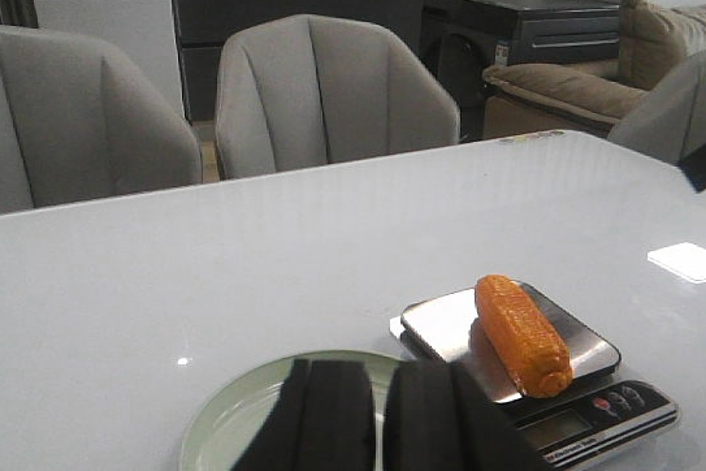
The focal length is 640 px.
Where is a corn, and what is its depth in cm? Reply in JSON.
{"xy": [533, 355], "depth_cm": 44.0}
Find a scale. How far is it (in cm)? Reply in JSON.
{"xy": [603, 414], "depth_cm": 46.3}
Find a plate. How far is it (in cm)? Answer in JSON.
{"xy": [230, 418], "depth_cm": 46.0}
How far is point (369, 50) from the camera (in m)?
1.255
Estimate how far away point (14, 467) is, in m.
0.434
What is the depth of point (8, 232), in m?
0.743
